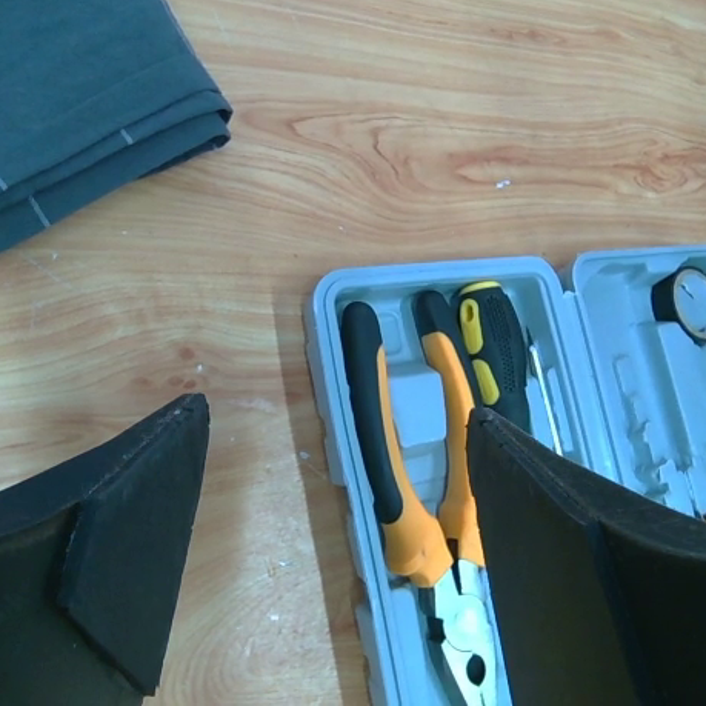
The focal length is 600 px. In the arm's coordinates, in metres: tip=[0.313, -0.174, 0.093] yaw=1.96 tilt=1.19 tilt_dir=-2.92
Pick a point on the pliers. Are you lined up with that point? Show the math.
Pliers: pixel (432, 551)
Going straight down, the gripper lands at: (250, 448)
Offset right in the picture ≈ 0.063 m
Offset up in the picture ≈ -0.034 m
Picture right, in the arm's axes = (cos(yaw), sin(yaw)) = (cos(1.96), sin(1.96)) = (-0.379, 0.925)
Picture up, in the arm's axes = (-sin(yaw), cos(yaw)) = (-0.925, -0.379)
Move = offset right × picture right + offset up × picture up = 0.063 × (-0.379, 0.925) + (-0.034) × (-0.925, -0.379) = (0.008, 0.071) m
New position = tip + move = (0.313, -0.174) + (0.008, 0.071) = (0.321, -0.103) m
Length of the move = √(0.008² + 0.071²) = 0.071 m
Lined up (within 0.02 m)? 0.071 ≥ 0.02, so no
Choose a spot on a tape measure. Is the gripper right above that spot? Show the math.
Tape measure: pixel (686, 299)
Going straight down, the gripper lands at: (250, 448)
Offset right in the picture ≈ 0.222 m
Offset up in the picture ≈ 0.091 m
Picture right, in the arm's axes = (cos(yaw), sin(yaw)) = (cos(1.96), sin(1.96)) = (-0.379, 0.925)
Picture up, in the arm's axes = (-sin(yaw), cos(yaw)) = (-0.925, -0.379)
Move = offset right × picture right + offset up × picture up = 0.222 × (-0.379, 0.925) + 0.091 × (-0.925, -0.379) = (-0.168, 0.171) m
New position = tip + move = (0.313, -0.174) + (-0.168, 0.171) = (0.145, -0.003) m
Length of the move = √((-0.168)² + 0.171²) = 0.240 m
Lined up (within 0.02 m)? 0.240 ≥ 0.02, so no
